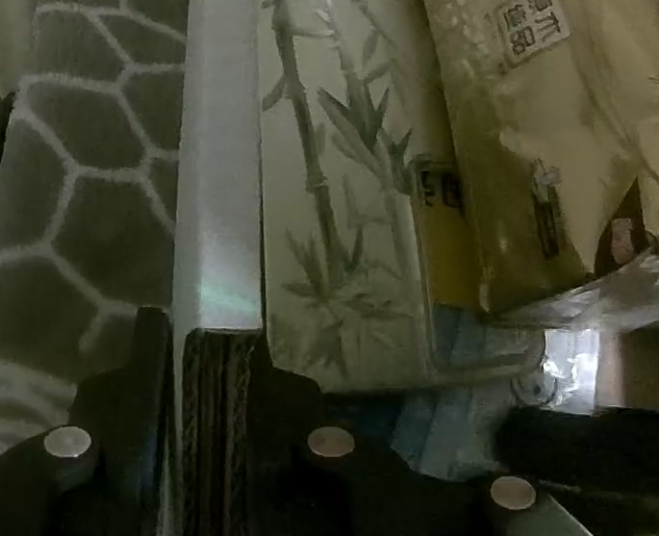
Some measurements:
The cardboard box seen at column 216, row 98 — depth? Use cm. About 9.4 cm
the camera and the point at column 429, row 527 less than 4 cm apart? Nope
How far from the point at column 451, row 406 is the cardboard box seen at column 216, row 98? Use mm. About 95 mm
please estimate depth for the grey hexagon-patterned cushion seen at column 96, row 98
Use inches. About 5.7 in
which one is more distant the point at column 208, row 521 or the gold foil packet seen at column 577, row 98 The gold foil packet seen at column 577, row 98
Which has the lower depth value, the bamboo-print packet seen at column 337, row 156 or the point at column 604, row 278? The point at column 604, row 278
